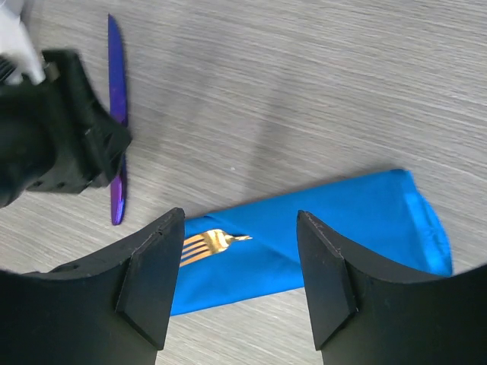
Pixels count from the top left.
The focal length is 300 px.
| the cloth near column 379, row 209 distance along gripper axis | 2.0 inches |
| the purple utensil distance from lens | 11.8 inches |
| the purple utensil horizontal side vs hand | left |
